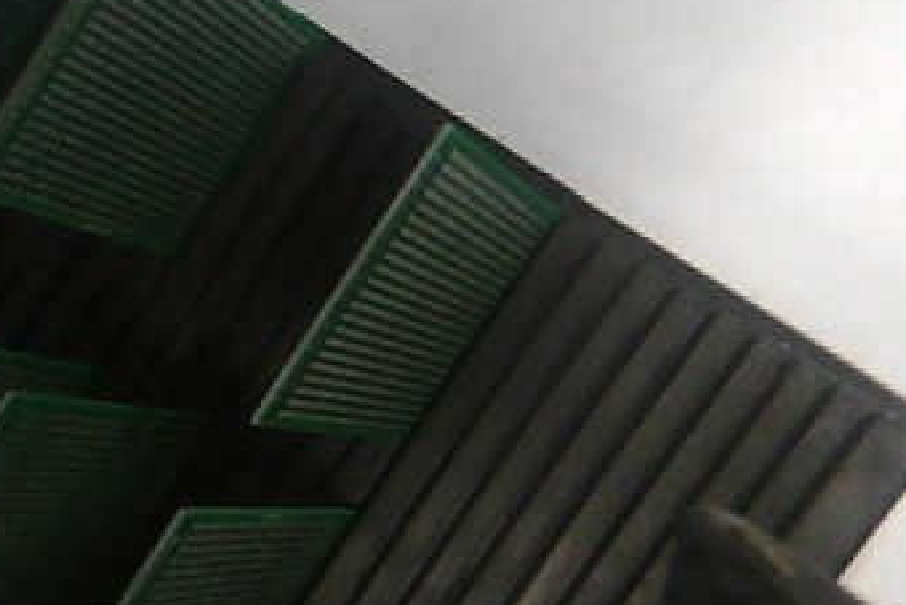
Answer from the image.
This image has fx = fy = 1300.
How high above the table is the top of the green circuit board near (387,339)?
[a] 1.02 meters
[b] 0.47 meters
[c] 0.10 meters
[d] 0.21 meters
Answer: c
